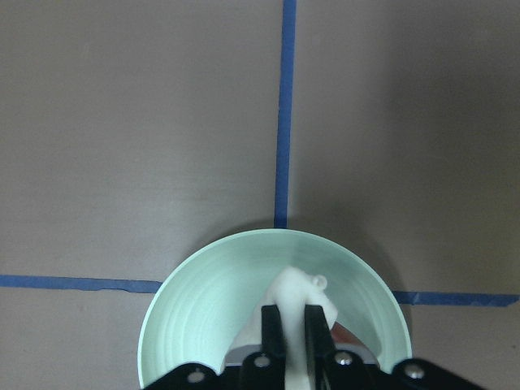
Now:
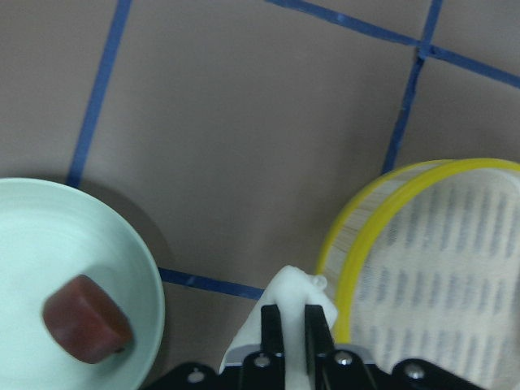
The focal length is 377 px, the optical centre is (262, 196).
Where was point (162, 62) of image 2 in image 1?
[341, 82]
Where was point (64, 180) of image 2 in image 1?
[271, 225]
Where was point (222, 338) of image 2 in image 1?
[460, 351]
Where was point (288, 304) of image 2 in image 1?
moved
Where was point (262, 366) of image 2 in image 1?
on the gripper
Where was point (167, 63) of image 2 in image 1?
[346, 82]
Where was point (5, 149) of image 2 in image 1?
[214, 206]
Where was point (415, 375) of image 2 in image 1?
on the gripper
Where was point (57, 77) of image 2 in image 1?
[245, 126]
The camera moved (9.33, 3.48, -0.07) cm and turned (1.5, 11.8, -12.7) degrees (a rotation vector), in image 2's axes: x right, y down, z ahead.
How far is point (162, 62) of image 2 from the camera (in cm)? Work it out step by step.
In image 1: (341, 82)
Lens distortion: small
Corrected for the turn = (341, 82) rotated by (-1.5, -11.8, 12.7) degrees = (284, 107)
Parallax in x = 284 - 162 = 122 px
Pixels from centre = 284 - 262 = 22 px
Depth = (focal length × move right - pixels from centre × move ahead) / parallax = (377 × 9.33 - 22 × (-0.07)) / 122 = (3517.41 - (-1.54)) / 122 = 3518.95 / 122 = 28.8 cm
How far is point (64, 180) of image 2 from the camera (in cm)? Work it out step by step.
In image 1: (271, 225)
Lens distortion: small
Corrected for the turn = (271, 225) rotated by (-1.5, -11.8, 12.7) degrees = (185, 228)
Parallax in x = 185 - 64 = 121 px
Pixels from centre = 185 - 262 = -77 px
Depth = (focal length × move right - pixels from centre × move ahead) / parallax = (377 × 9.33 - (-77) × (-0.07)) / 121 = (3517.41 - 5.39) / 121 = 3512.02 / 121 = 29.0 cm
